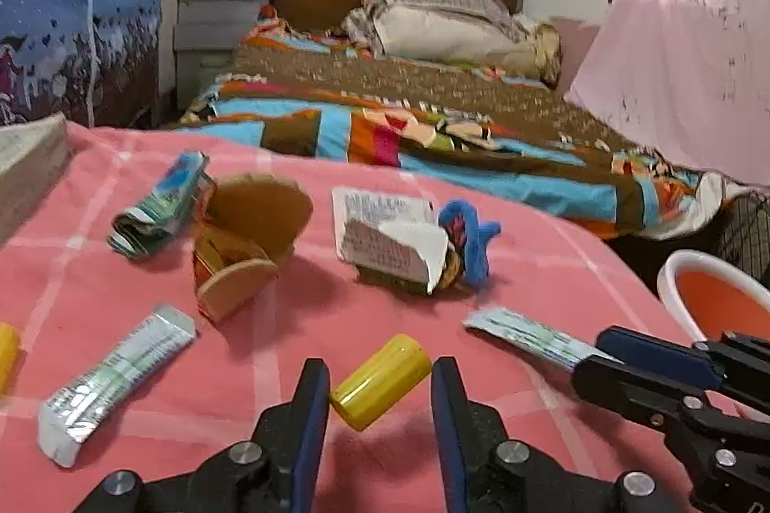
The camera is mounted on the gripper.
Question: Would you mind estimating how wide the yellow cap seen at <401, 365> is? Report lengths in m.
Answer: 0.014

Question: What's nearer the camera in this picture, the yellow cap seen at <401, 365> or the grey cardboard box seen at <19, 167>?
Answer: yellow cap

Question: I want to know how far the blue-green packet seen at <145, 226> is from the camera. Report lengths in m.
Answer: 0.171

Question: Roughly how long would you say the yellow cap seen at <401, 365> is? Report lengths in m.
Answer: 0.029

